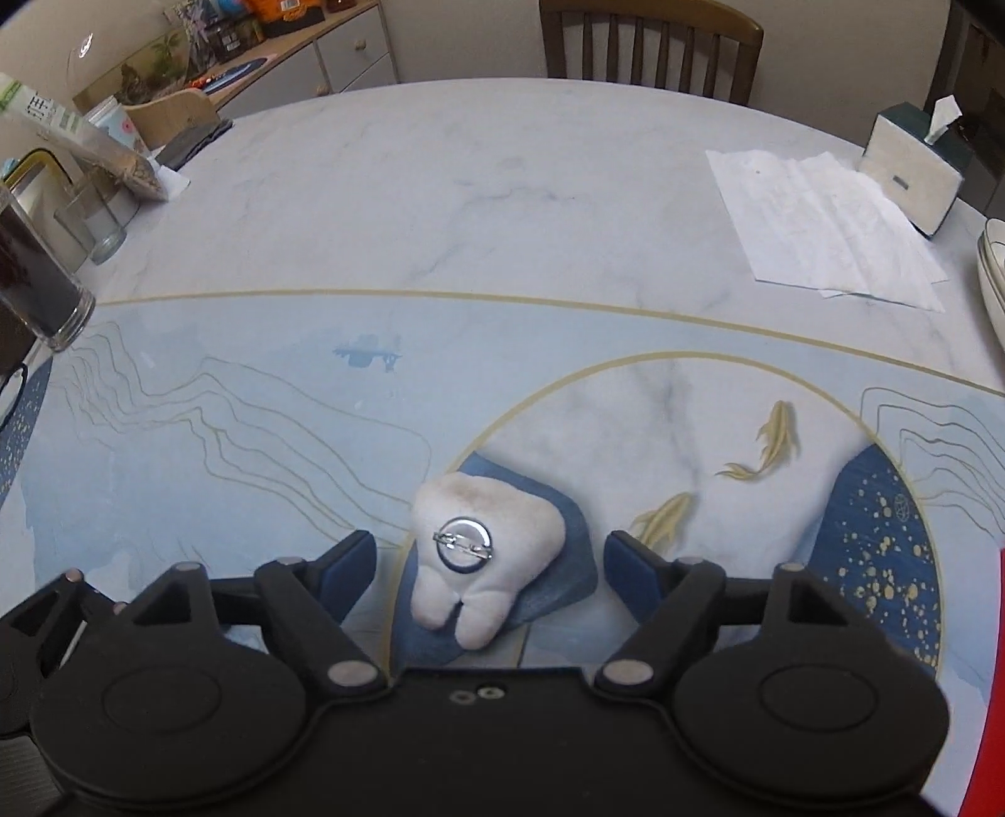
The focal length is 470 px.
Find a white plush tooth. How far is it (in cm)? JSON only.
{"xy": [480, 559], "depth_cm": 14.3}
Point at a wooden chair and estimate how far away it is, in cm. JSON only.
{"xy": [662, 54], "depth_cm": 68.7}
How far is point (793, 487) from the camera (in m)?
0.164
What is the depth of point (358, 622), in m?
0.160
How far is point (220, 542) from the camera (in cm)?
18.0
